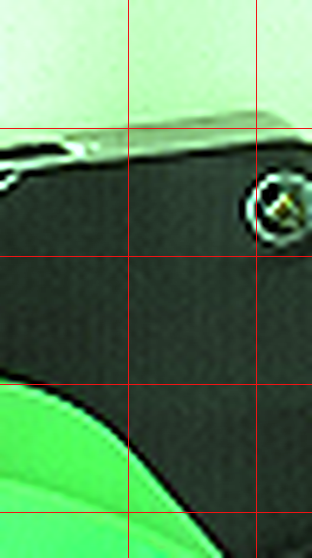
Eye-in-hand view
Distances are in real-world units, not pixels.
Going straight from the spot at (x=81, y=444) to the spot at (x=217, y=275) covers 341 millimeters.
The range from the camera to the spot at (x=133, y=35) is 727 millimeters.
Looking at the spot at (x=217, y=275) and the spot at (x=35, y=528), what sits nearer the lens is the spot at (x=35, y=528).
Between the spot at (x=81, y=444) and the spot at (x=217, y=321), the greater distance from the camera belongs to the spot at (x=217, y=321).
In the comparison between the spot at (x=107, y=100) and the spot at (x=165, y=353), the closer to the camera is the spot at (x=165, y=353).
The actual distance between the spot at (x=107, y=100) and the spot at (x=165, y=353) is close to 390 millimeters.
